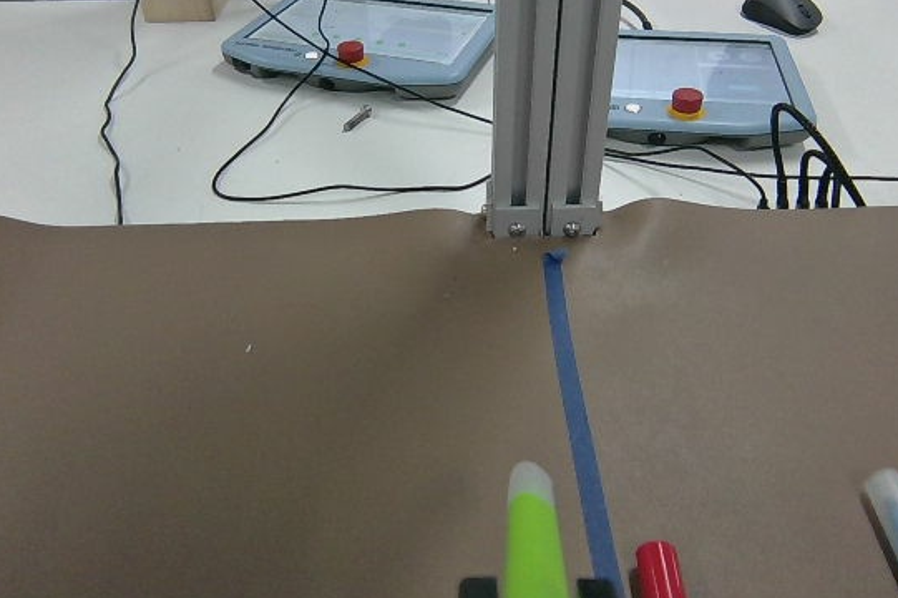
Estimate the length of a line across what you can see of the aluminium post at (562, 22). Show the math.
True size: about 6.1 cm
Edges: (497, 21), (618, 24)
Size in the image = sqrt((618 - 497)^2 + (24 - 21)^2) = 121 px
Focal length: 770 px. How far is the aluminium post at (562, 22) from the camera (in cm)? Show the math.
Depth = focal length * true size / size in the image = 770 * 6.1 / 121 = 38.8 cm
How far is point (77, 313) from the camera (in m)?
0.412
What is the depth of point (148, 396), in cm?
36.5
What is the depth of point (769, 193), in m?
0.682
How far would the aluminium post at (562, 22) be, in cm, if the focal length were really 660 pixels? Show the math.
Depth = focal length * true size / size in the image = 660 * 6.1 / 121 = 33.3 cm
